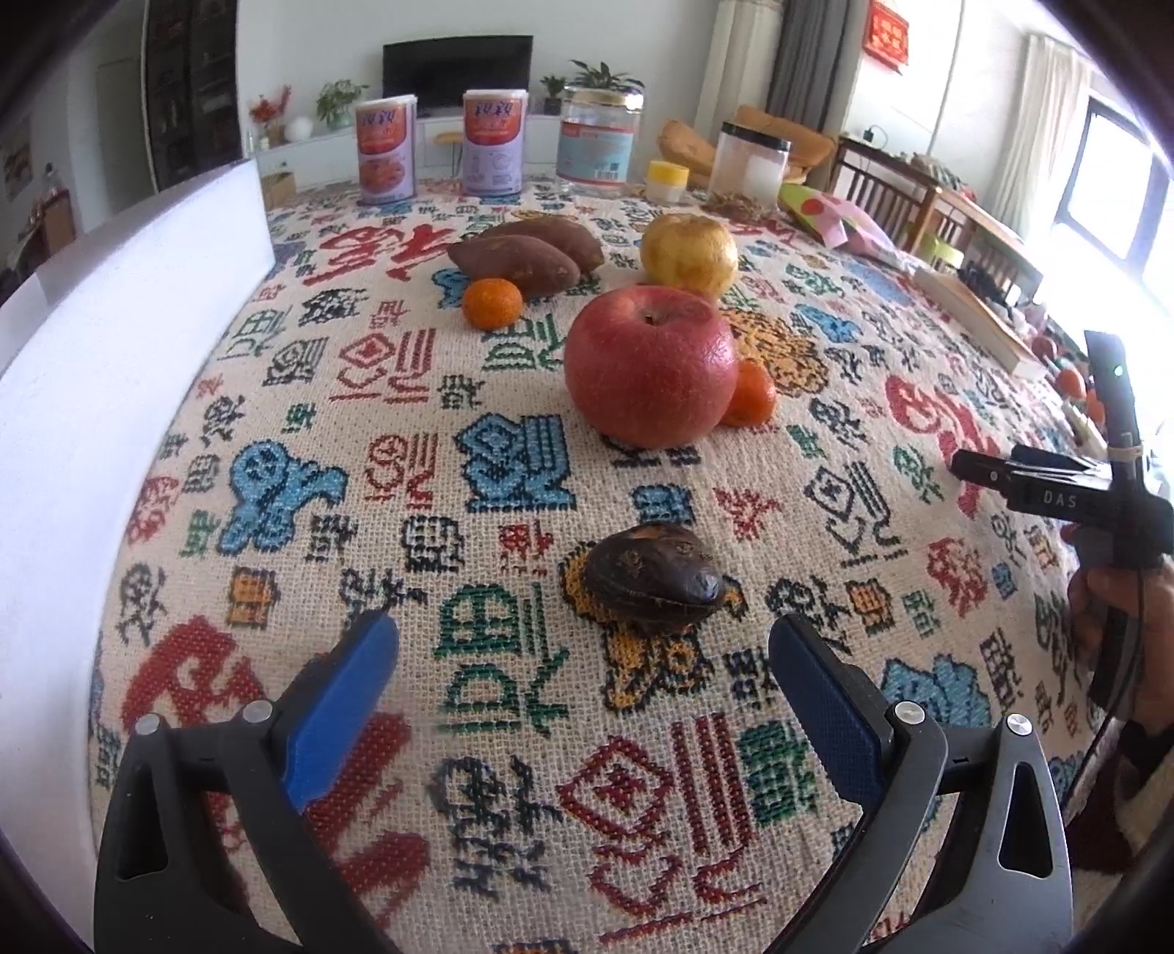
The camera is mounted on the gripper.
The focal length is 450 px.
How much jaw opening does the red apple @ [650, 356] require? I'd estimate 2.5 in.
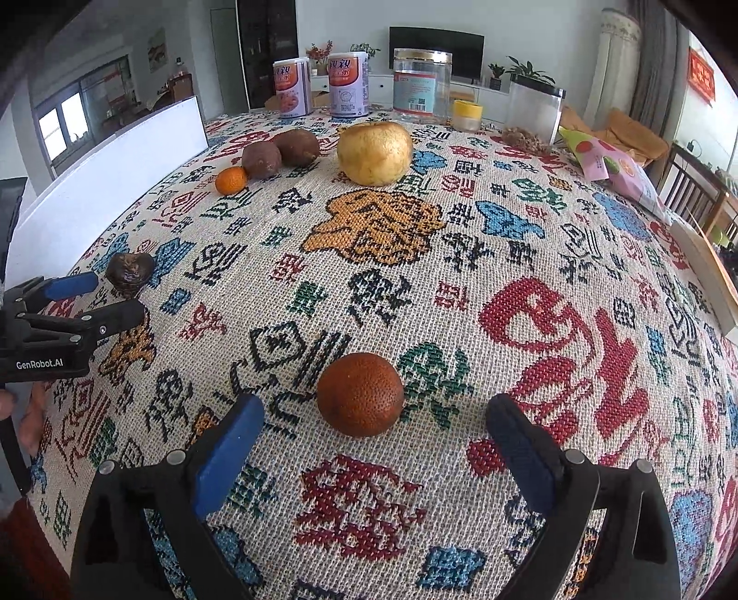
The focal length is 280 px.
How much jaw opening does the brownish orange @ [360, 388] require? I'd estimate 1.2 in.
